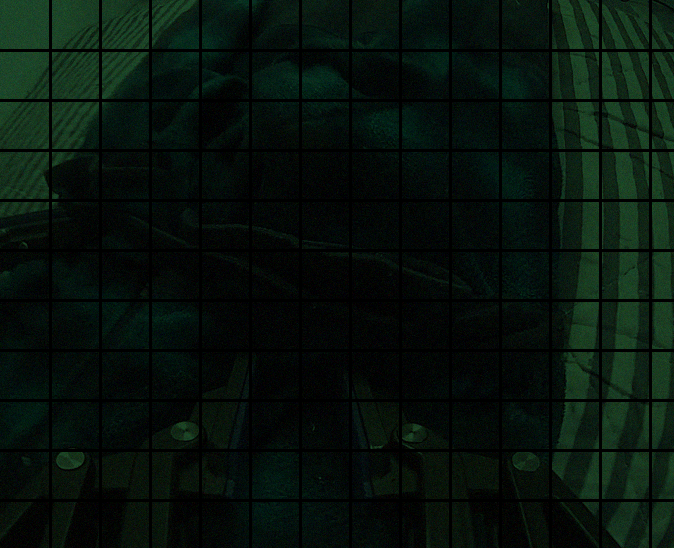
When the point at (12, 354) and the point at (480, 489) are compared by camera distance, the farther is the point at (12, 354).
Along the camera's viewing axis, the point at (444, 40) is 146 millimeters out.
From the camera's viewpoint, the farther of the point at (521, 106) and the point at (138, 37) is the point at (138, 37).
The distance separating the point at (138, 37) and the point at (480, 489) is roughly 472 millimeters.
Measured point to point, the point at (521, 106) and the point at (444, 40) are 45 millimeters apart.
